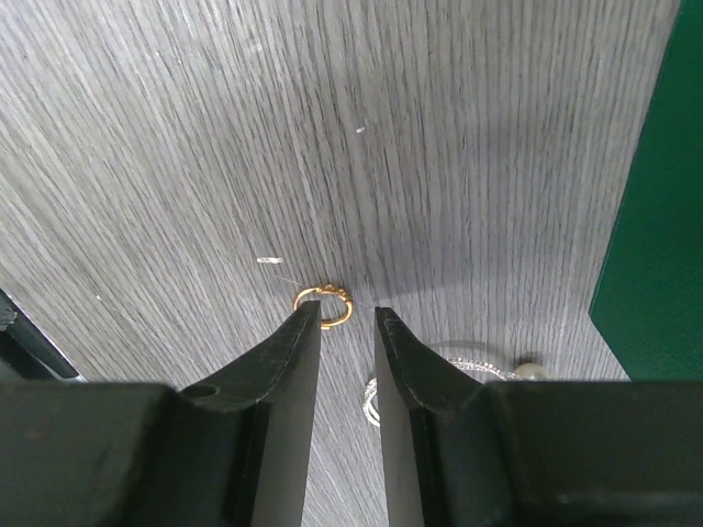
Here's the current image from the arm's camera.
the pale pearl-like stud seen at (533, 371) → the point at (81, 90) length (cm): 18.9
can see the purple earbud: no
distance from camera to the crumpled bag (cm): not in this picture
